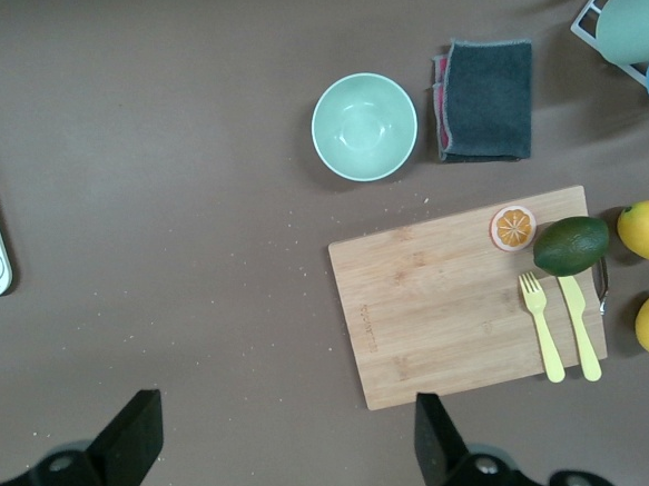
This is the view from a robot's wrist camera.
Input: Compare the spot at (289, 472) with the spot at (636, 144): which one is closer to the camera?
(A) the spot at (289, 472)
(B) the spot at (636, 144)
Output: B
Input: how far away is the spot at (102, 260) from the camera in this shot
(A) 17.1 centimetres
(B) 9.3 centimetres
(C) 31.3 centimetres
(D) 57.4 centimetres
Output: D
Input: Compute the depth of the spot at (158, 149) in camera coordinates.
(A) 14.7 centimetres
(B) 54.9 centimetres
(C) 106.0 centimetres
(D) 28.5 centimetres
Output: B
Input: how far away is the spot at (77, 393) from the camera in this shot
(A) 106.6 centimetres
(B) 60.5 centimetres
(C) 34.3 centimetres
Output: B
Input: Quick one: depth of the spot at (438, 175)?
(A) 54.8 centimetres
(B) 36.8 centimetres
Output: A
Input: Depth to the spot at (130, 313), please.
(A) 111.5 centimetres
(B) 212.7 centimetres
(C) 58.5 centimetres
(D) 30.7 centimetres
Output: C
